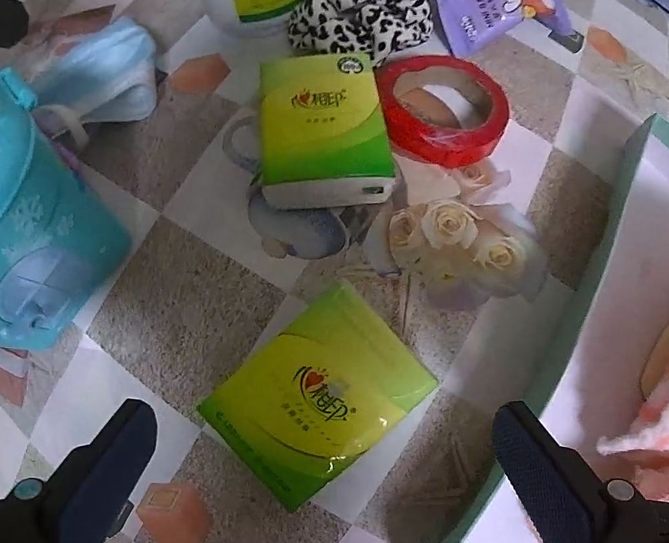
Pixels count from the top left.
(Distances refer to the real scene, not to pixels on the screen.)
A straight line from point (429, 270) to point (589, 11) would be 22.7 cm long.
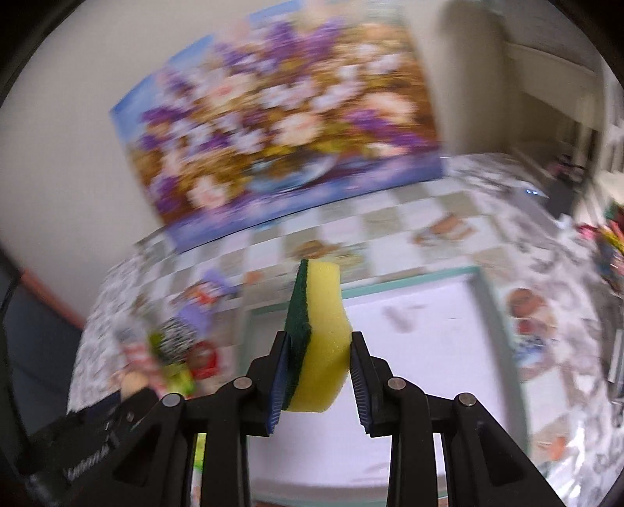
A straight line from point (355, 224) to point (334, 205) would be 6.7 cm long.
